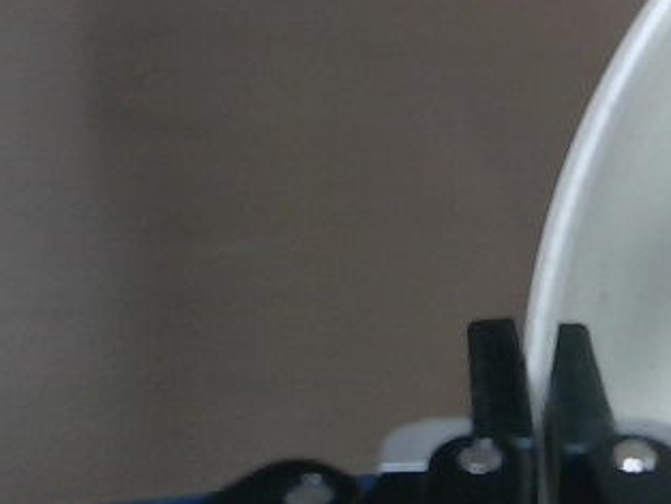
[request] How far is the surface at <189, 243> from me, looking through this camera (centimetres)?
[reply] 23.9
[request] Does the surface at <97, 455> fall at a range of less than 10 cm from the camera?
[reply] No
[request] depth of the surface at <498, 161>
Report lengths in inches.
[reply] 10.0
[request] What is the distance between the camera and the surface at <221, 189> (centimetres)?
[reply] 23.8
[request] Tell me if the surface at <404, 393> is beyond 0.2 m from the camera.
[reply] Yes
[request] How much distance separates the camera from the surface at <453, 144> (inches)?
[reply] 9.8
